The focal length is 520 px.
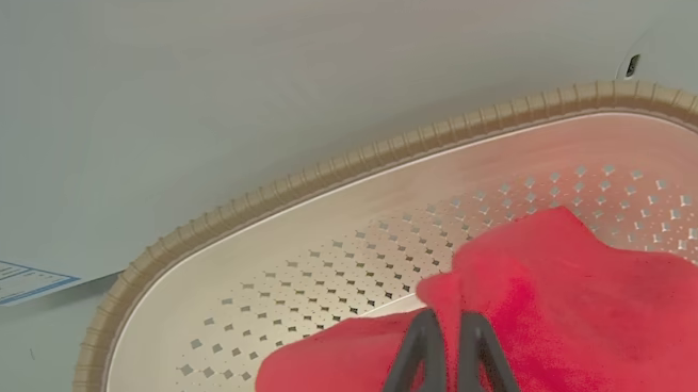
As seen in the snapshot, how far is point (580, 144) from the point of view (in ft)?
0.610

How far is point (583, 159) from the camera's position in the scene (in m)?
0.189

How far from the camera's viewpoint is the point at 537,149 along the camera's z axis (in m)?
0.195

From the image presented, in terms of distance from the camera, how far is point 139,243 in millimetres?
259

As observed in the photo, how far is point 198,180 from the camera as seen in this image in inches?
8.70

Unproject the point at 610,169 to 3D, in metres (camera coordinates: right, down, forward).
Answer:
(0.097, -0.011, 0.184)

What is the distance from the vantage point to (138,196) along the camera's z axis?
8.80 inches

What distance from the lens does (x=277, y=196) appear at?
0.211 meters

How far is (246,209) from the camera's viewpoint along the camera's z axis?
213 millimetres

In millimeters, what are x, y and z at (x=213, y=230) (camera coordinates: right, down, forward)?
(-51, 14, 219)

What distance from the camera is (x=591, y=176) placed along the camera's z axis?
190 millimetres

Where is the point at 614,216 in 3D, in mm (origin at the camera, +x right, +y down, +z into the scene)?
(103, 7, 190)
